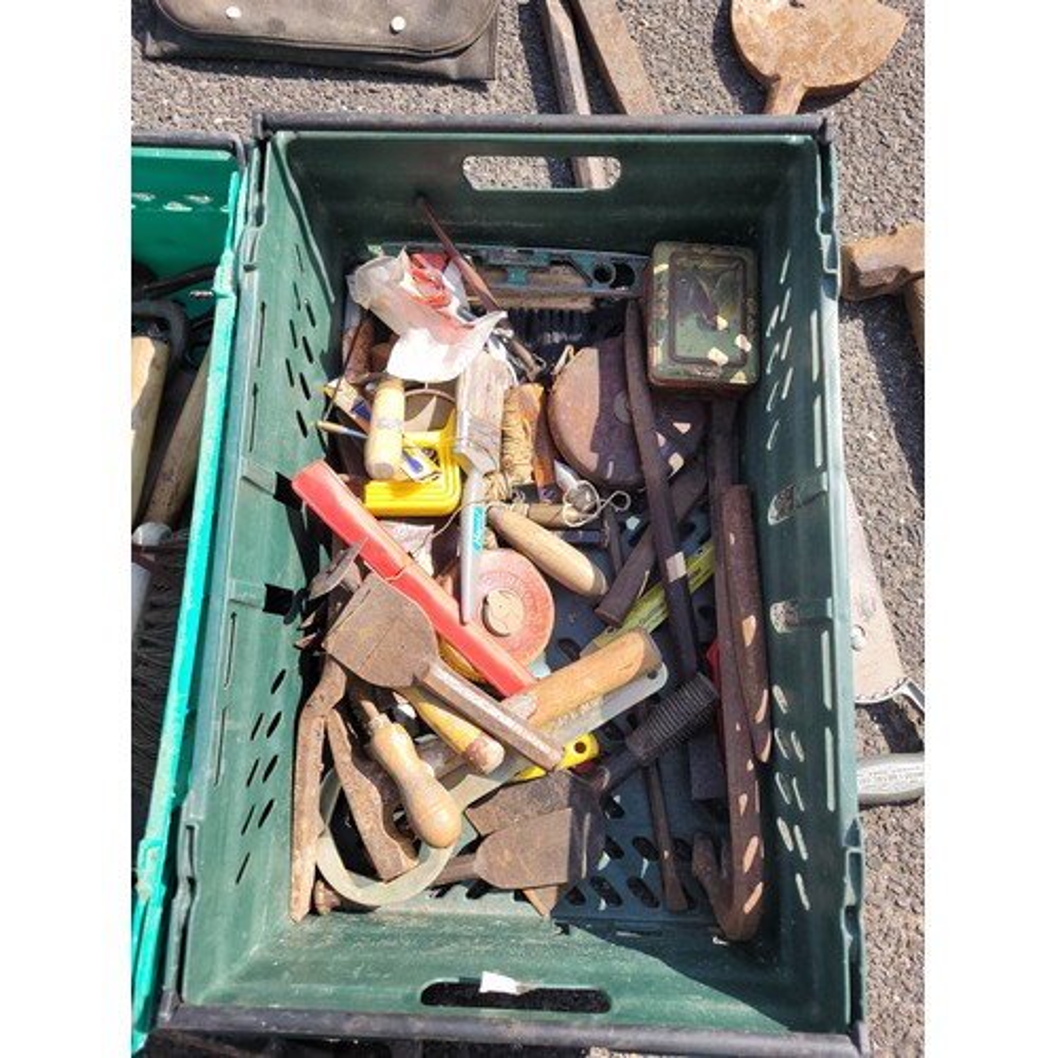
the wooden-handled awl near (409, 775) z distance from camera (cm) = 104.9
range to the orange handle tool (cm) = 108.7
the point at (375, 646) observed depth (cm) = 105.9
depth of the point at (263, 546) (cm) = 105.8
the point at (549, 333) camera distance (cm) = 120.7
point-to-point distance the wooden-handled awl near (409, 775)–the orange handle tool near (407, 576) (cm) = 15.4
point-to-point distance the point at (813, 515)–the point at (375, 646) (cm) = 34.3
